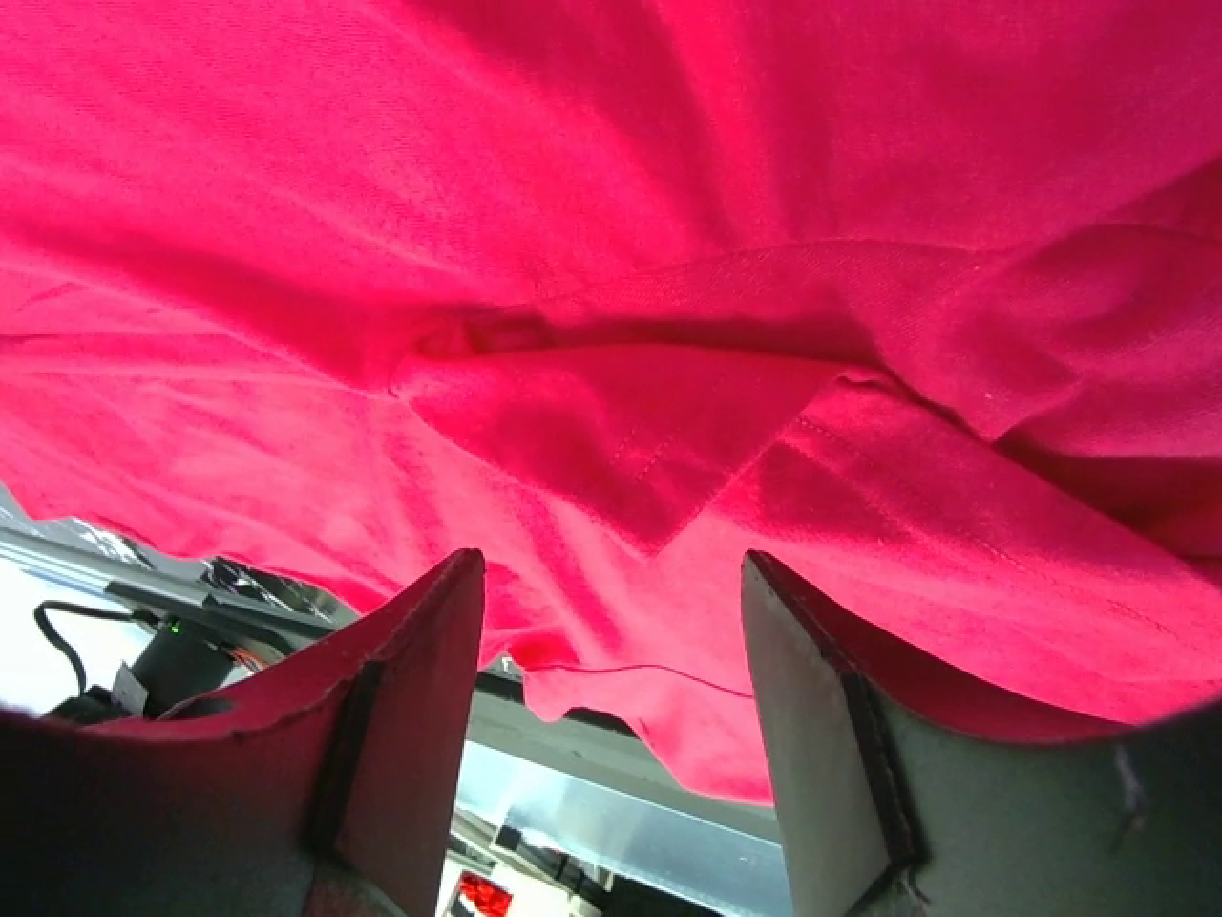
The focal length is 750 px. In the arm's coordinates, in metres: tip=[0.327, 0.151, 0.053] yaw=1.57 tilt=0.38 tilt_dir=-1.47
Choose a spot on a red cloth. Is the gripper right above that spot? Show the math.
Red cloth: pixel (617, 297)
Going straight down, the gripper lands at: (644, 490)
Offset right in the picture ~ -0.012 m
Offset up in the picture ~ 0.036 m
Picture right, in the arm's axes = (cos(yaw), sin(yaw)) = (cos(1.57), sin(1.57)) = (0.001, 1.000)
Picture up, in the arm's axes = (-sin(yaw), cos(yaw)) = (-1.000, 0.001)
Move = offset right * picture right + offset up * picture up = -0.012 * (0.001, 1.000) + 0.036 * (-1.000, 0.001) = (-0.036, -0.012) m
Goal = tip + move = (0.327, 0.151) + (-0.036, -0.012) = (0.291, 0.139) m
Length of the move = sqrt((-0.036)**2 + (-0.012)**2) = 0.038 m
Lined up (within 0.02 m)? 0.038 >= 0.02, so no
